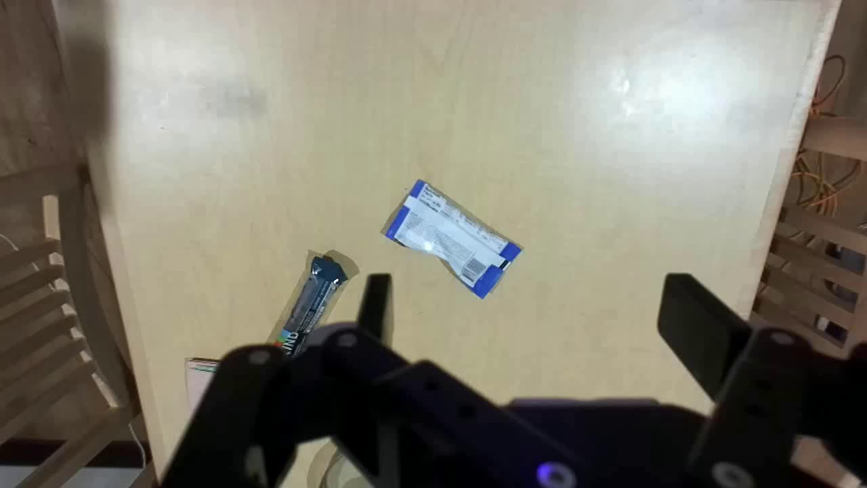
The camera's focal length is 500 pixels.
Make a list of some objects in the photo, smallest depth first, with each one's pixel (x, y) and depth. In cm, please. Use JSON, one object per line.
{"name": "blue white snack packet", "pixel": [427, 221], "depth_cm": 53.0}
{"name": "wooden chair", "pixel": [819, 293], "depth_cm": 59.3}
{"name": "wooden chair", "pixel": [57, 316], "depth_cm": 81.6}

